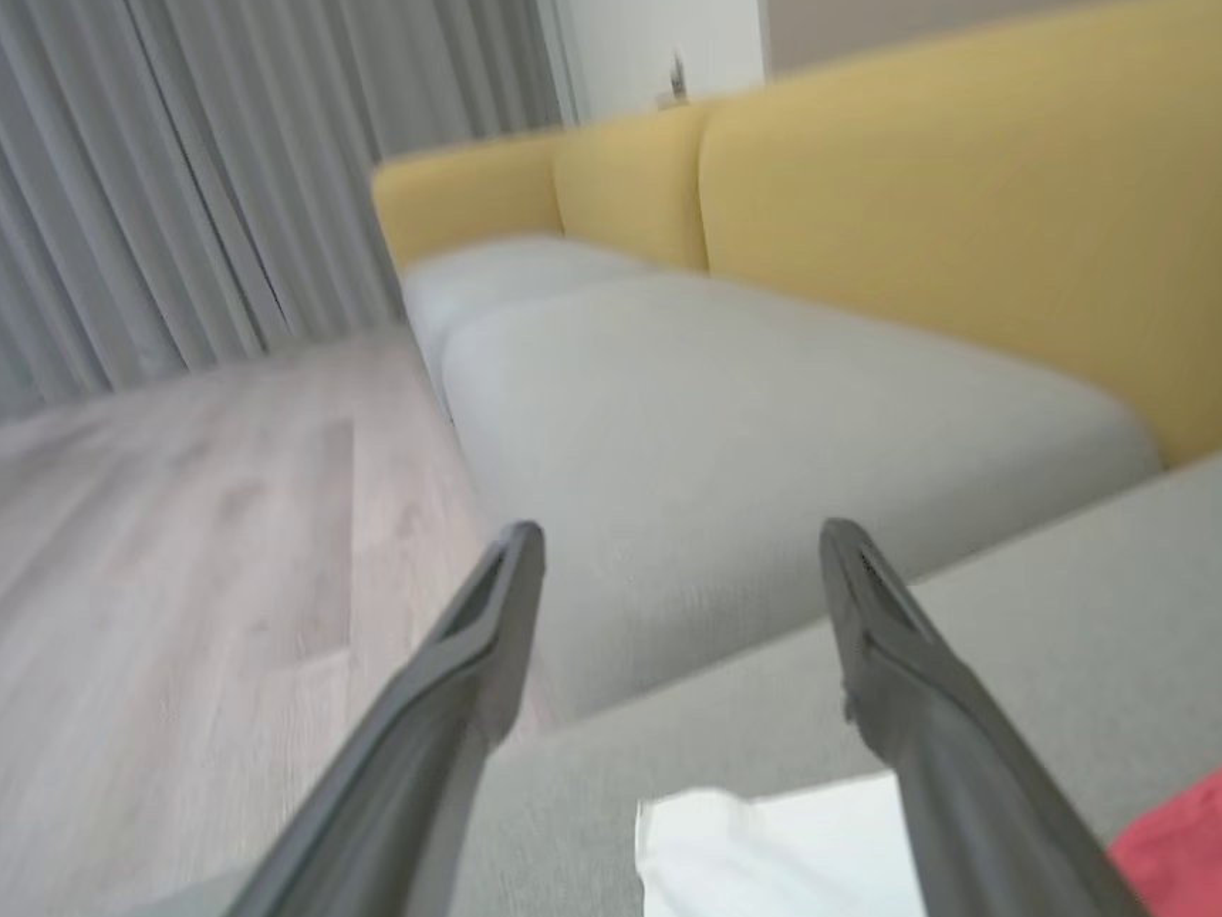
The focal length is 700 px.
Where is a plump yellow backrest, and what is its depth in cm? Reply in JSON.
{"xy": [1131, 188], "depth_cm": 62.7}
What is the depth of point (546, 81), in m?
3.16
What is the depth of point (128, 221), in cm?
269.5
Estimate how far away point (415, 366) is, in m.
2.45
